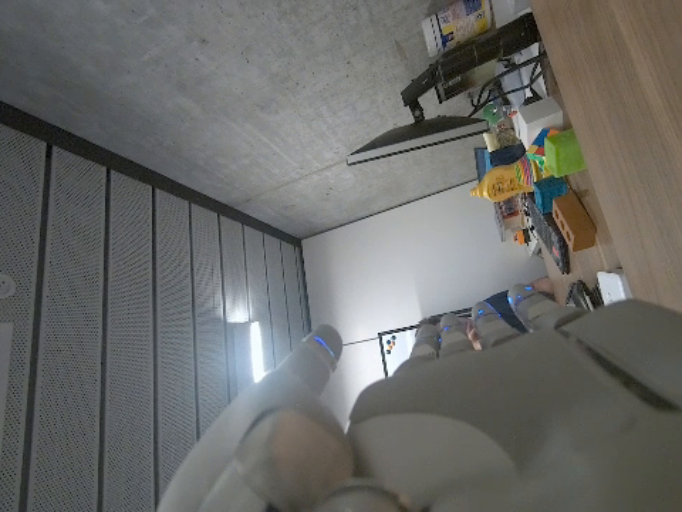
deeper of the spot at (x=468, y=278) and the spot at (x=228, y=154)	the spot at (x=468, y=278)
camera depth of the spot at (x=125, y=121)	1.4 m
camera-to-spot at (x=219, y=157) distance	1.6 m
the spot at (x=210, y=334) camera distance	1.7 m
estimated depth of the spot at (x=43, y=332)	1.1 m
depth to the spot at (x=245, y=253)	2.1 m
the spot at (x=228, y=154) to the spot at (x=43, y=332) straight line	1.0 m
